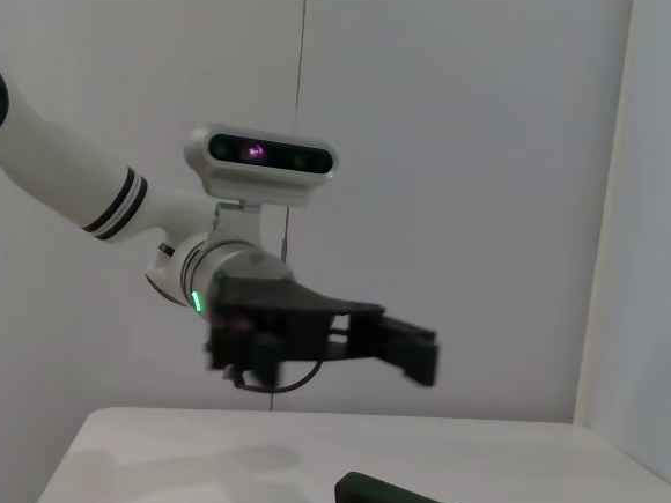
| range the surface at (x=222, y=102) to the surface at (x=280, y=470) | 35.3 cm |
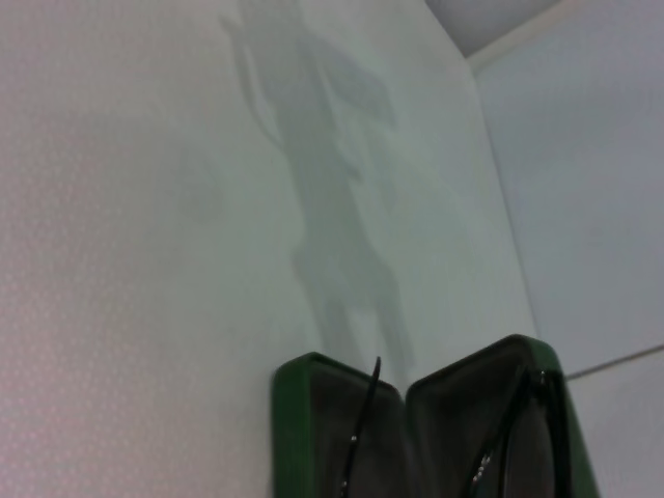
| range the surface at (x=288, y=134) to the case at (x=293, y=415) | 12.9 cm |
